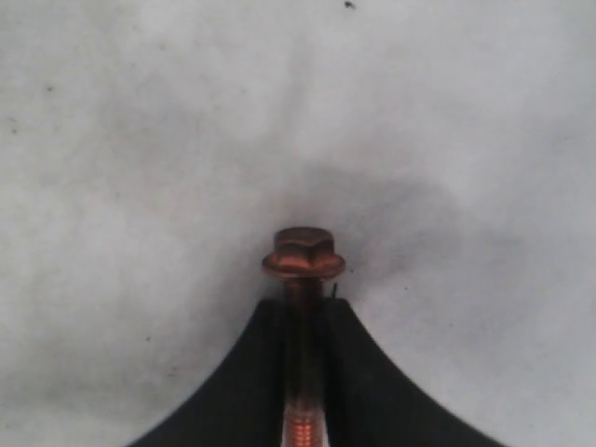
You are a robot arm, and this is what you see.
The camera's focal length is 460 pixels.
Give the depth of the white cloth at x=141, y=140 relative to the camera. I need it in centimeters. Round it.
approximately 11cm
At what distance from the camera does point x=440, y=186 appear (centimeters)? Round it.
approximately 14cm
What depth would a depth sensor at the camera report for the copper bolt at x=303, y=264 (centimeters)? Round it.
approximately 11cm
Can you tell if point x=111, y=154 is more than 20cm away from the camera?
no
